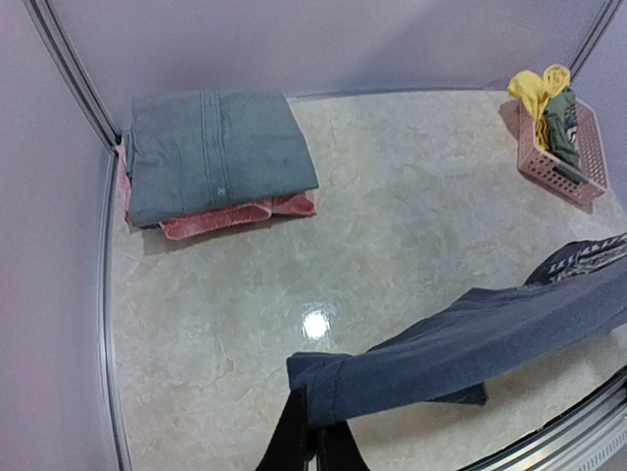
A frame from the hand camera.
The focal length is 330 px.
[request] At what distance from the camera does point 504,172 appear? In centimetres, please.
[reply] 59.1 centimetres or so.
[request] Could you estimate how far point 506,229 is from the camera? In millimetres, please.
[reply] 534 millimetres from the camera.
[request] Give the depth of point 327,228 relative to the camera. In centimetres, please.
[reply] Around 52.3 centimetres.
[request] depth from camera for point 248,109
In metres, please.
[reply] It's roughly 0.512 metres from the lens.
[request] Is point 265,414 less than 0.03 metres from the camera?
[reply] No
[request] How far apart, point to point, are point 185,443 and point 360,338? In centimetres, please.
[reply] Straight line: 28.9 centimetres.
